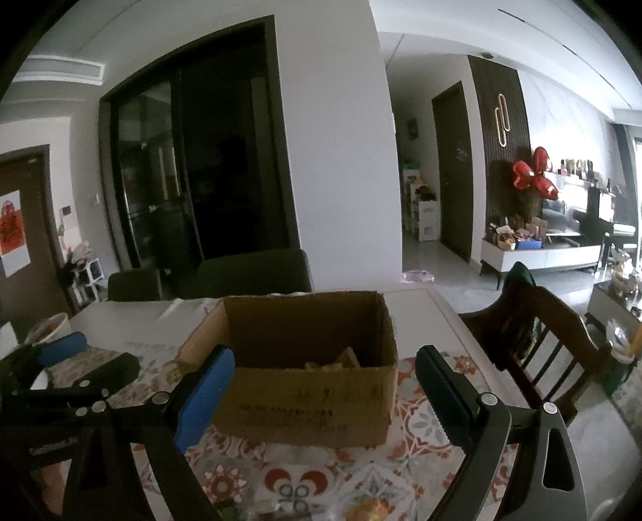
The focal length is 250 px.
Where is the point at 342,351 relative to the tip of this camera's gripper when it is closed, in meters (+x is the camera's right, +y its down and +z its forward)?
(0.025, 0.078, 0.233)

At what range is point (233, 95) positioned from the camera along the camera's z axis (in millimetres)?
1213

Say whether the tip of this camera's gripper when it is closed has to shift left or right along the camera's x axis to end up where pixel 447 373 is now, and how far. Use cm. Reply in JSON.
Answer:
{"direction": "right", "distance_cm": 4.8}

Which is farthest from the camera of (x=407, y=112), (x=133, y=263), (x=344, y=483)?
(x=407, y=112)

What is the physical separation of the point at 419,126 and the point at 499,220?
216.5 centimetres

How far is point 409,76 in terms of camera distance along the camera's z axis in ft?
7.524

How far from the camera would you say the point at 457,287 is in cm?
208.1

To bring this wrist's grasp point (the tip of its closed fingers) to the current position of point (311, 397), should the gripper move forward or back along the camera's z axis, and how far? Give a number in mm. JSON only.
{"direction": "forward", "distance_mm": 83}

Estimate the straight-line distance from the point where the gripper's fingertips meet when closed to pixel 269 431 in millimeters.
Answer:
208

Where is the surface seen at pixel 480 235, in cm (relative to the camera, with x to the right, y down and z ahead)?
(160.2, -42.3, 217.3)

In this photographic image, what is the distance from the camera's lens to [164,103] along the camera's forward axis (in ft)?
3.763

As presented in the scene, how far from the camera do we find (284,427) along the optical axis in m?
0.243

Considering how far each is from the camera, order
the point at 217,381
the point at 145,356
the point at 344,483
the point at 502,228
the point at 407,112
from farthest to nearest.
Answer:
1. the point at 407,112
2. the point at 502,228
3. the point at 145,356
4. the point at 344,483
5. the point at 217,381

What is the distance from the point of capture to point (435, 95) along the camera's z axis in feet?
7.850

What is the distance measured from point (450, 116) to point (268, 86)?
233.2cm

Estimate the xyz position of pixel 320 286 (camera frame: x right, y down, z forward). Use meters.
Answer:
(-0.028, 0.067, 1.531)

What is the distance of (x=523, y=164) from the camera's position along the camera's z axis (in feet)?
5.329

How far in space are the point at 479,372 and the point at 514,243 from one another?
1991mm

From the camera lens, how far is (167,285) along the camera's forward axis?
1.708 meters

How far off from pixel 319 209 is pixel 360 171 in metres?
0.312

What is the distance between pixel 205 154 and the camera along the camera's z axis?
4.425 ft

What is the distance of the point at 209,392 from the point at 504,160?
2.712m

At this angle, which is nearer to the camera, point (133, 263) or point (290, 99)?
point (290, 99)

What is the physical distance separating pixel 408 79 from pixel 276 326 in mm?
3578

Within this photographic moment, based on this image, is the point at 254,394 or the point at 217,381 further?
the point at 254,394

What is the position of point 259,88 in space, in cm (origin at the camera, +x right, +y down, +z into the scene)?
(-41.5, -118.9, 119.5)

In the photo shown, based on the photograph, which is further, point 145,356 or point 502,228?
point 502,228
